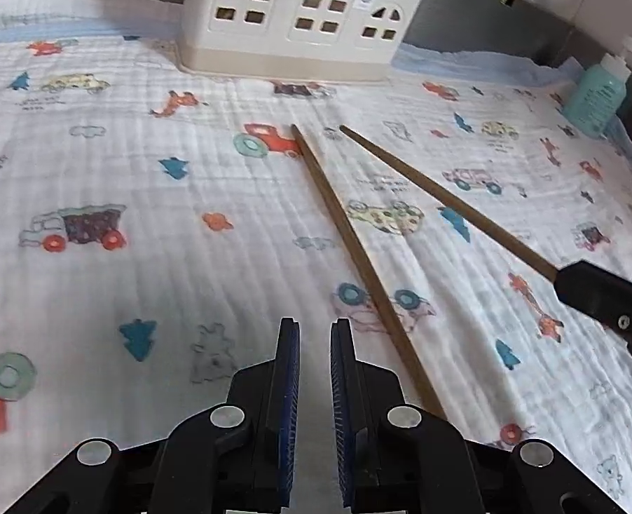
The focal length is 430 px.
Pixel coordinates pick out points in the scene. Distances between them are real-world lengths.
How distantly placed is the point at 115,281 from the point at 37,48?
0.244 m

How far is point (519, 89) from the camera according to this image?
1.696ft

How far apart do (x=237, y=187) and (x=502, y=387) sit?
0.583ft

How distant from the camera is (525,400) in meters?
0.197

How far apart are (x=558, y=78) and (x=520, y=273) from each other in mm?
490

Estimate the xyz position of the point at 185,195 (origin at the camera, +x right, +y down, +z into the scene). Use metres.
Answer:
(-0.069, -0.032, 0.219)

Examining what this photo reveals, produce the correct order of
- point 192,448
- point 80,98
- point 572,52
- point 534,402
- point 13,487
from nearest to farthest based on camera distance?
point 192,448 → point 13,487 → point 534,402 → point 80,98 → point 572,52

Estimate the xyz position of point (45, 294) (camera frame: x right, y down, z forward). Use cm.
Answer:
(-11.6, 1.8, 15.9)

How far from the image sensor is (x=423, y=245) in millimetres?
246

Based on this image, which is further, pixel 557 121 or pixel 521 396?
pixel 557 121

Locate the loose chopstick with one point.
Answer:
(366, 275)

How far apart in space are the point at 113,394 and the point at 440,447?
0.406 ft

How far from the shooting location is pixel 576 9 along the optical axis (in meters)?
0.551

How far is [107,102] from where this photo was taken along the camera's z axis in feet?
0.816

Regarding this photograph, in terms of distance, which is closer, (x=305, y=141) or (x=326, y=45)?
(x=305, y=141)

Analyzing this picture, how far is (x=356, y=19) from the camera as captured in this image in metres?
0.307

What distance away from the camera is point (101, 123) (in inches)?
9.19

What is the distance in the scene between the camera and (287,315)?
0.194 m
